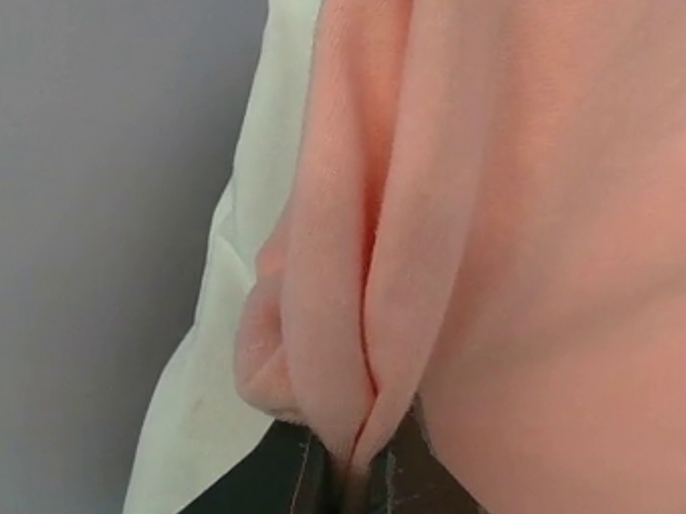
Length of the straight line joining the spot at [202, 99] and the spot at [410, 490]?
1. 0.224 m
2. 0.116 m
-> 1
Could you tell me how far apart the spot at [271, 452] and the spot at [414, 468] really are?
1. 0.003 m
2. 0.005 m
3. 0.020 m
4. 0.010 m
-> 3
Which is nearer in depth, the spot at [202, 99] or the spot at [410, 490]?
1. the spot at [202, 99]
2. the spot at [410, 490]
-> 2
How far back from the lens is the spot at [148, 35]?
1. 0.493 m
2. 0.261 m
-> 2
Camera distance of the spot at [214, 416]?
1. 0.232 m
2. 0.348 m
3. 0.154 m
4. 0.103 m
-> 1
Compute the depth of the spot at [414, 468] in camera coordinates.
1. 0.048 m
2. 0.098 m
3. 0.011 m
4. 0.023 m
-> 2
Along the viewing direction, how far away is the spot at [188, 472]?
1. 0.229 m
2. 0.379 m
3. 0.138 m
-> 1
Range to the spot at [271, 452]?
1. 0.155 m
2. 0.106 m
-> 2
